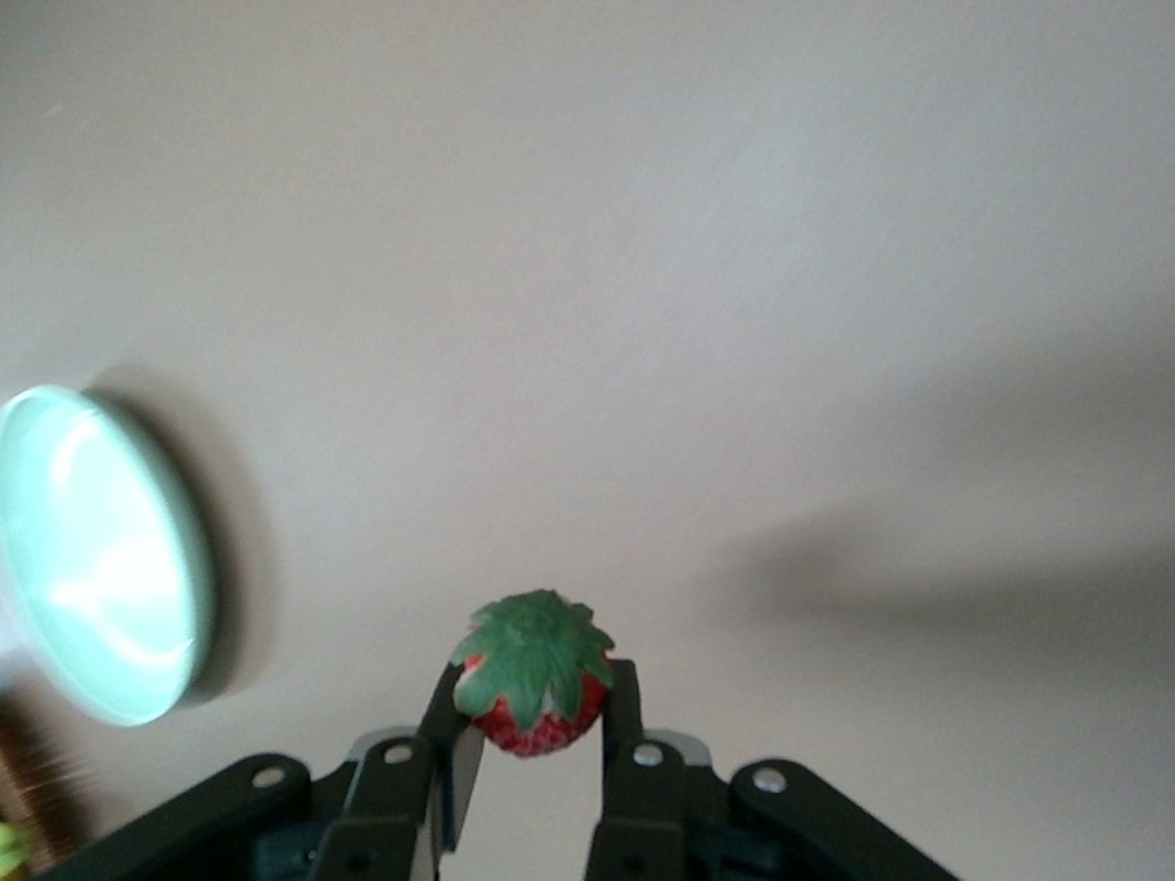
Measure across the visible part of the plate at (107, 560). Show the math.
True size ≈ 19.6 cm
Edge pixels: (67, 389), (145, 721)
Size in pixels = √((145 - 67)² + (721 - 389)²) = 341 px
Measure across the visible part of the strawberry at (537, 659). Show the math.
True size ≈ 3.3 cm
Edge pixels: (496, 743), (566, 602)
Size in pixels = √((566 - 496)² + (743 - 602)²) = 157 px
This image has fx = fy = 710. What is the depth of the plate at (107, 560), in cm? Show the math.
Distance = focal length × true size / size in pixels = 710 × 19.6 / 341 = 40.8 cm
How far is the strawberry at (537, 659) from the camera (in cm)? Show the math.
Distance = focal length × true size / size in pixels = 710 × 3.3 / 157 = 14.9 cm
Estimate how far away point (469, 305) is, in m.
0.28
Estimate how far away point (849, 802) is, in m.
0.10
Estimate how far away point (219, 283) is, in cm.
34.4
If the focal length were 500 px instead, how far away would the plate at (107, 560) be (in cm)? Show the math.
Distance = focal length × true size / size in pixels = 500 × 19.6 / 341 = 28.7 cm
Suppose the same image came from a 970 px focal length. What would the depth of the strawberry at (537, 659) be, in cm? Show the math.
Distance = focal length × true size / size in pixels = 970 × 3.3 / 157 = 20.4 cm
